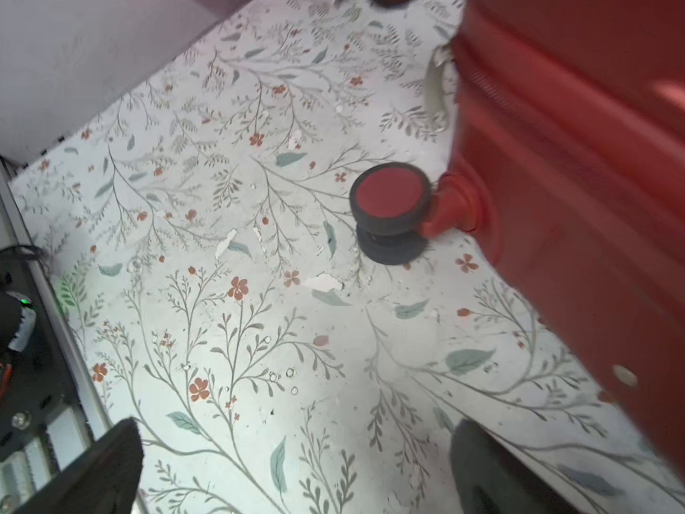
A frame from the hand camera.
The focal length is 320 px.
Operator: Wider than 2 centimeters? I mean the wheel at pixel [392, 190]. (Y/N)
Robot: Y.
